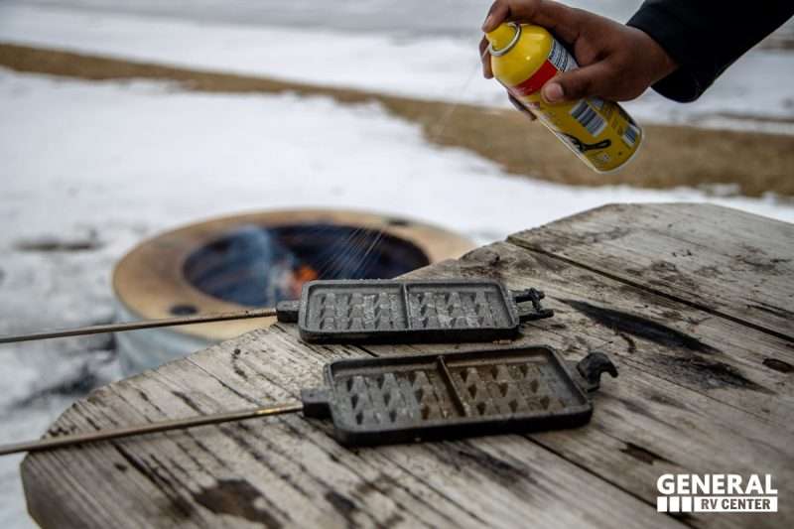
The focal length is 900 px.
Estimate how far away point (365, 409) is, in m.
1.039
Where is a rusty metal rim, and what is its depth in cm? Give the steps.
Pixel: (172, 250)
Edges: (115, 289), (469, 241)
Size in the image = √((469 - 115)² + (289 - 241)²) = 357 px
True size ≈ 80.3 cm
Depth = focal length × true size / size in the image = 900 × 80.3 / 357 = 202.4 cm
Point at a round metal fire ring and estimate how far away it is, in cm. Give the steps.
Pixel: (256, 269)
Edges: (119, 305), (467, 239)
Size in the image = √((467 - 119)² + (305 - 239)²) = 354 px
True size ≈ 85.8 cm
Depth = focal length × true size / size in the image = 900 × 85.8 / 354 = 218.1 cm
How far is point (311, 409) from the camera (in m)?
1.032
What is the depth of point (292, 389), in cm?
107.4
